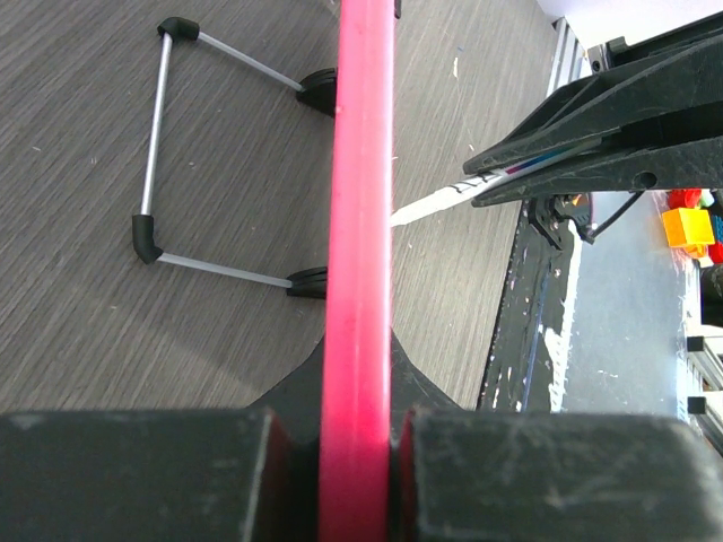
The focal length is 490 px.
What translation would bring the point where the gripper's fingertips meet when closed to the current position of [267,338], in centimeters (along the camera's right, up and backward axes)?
(-5.7, -2.3, -15.3)

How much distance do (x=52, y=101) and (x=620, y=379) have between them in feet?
2.20

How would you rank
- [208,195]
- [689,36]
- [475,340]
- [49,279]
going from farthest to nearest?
[475,340] → [208,195] → [49,279] → [689,36]

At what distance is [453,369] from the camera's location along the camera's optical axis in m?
0.41

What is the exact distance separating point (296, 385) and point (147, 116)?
24.2 centimetres

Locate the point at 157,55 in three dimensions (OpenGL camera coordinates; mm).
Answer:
(-122, 129, -291)

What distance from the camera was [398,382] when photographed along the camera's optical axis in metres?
0.10

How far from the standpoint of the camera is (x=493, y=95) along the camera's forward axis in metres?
0.56

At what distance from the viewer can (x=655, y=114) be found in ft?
0.66

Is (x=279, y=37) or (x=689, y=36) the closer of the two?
(x=689, y=36)

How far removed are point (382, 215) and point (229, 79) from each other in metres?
0.30

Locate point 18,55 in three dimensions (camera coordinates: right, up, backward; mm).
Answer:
(-170, 107, -241)

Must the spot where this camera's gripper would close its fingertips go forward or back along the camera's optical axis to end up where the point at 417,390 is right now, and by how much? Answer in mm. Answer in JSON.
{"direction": "back", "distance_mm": 57}

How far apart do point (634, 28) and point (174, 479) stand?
912 millimetres

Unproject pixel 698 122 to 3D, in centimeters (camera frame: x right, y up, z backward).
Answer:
(14.3, 6.3, -20.5)

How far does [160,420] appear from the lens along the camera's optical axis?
34mm

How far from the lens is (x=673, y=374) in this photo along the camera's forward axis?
773 millimetres

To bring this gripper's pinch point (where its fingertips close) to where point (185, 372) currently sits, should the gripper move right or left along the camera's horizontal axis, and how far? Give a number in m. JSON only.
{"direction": "left", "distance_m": 0.094}

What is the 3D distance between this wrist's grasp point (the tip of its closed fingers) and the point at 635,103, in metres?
0.16

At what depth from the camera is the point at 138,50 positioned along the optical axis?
0.28 m

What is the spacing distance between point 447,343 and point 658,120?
0.24 m

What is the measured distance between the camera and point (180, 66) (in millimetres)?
300

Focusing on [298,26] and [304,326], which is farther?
[298,26]

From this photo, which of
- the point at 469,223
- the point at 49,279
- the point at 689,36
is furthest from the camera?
the point at 469,223

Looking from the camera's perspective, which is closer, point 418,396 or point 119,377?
point 418,396

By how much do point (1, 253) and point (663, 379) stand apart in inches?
32.76

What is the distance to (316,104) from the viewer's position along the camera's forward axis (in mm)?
366
